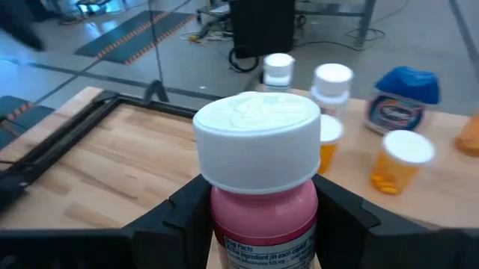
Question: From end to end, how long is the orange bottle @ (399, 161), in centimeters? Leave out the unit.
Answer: 7.5

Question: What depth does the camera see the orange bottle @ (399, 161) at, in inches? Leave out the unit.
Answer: 9.5

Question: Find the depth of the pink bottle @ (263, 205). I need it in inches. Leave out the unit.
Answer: 2.8

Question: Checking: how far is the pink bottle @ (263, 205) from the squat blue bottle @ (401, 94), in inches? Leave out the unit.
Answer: 11.7

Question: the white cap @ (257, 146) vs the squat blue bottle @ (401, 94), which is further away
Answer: squat blue bottle

